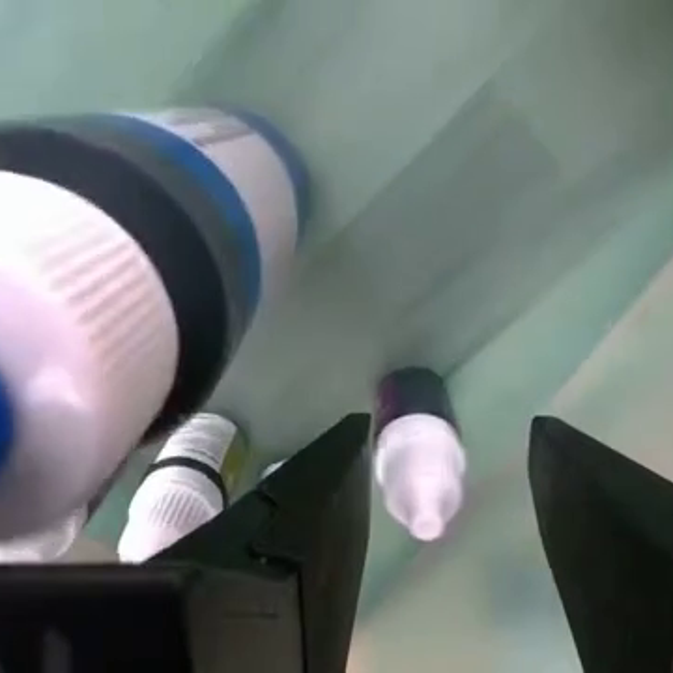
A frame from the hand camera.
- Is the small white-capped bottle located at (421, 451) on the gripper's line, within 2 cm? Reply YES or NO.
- YES
